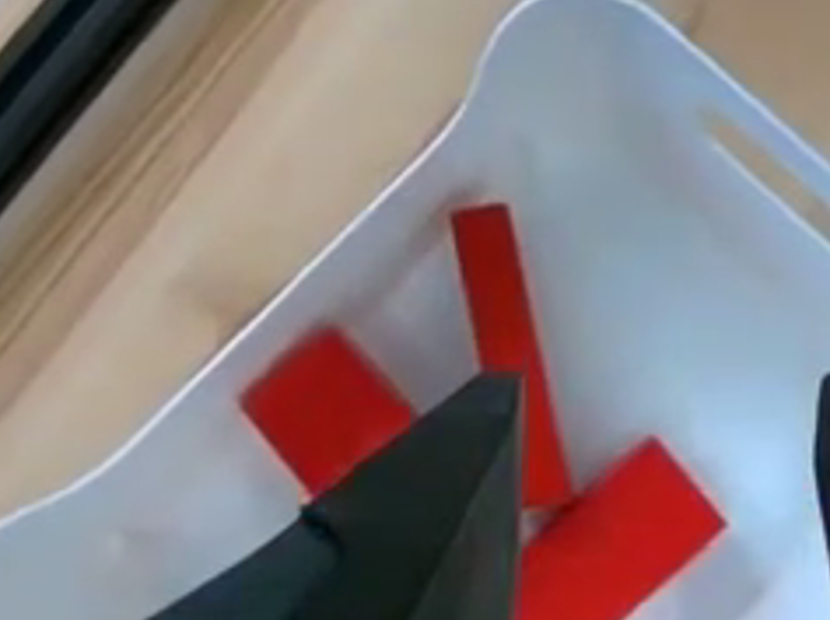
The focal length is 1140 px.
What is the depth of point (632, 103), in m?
0.323
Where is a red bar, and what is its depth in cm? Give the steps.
Position in the image: (323, 404)
Endpoints: (275, 445), (374, 368)
Apparent span = √((374 − 275)² + (445 − 368)²) = 125 px
Actual span ≈ 3.1 cm
Distance from the camera = focal length × actual span / apparent span = 1140 × 3.1 / 125 = 28.3 cm
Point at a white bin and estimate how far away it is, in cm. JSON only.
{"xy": [705, 306], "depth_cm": 30.9}
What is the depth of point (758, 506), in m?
0.298
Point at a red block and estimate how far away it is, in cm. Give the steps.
Position in the image: (502, 327)
Endpoints: (475, 207), (548, 506)
Apparent span = √((548 − 475)² + (506 − 207)²) = 308 px
Actual span ≈ 8.2 cm
Distance from the camera = focal length × actual span / apparent span = 1140 × 8.2 / 308 = 30.4 cm
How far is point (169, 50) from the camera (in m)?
0.326
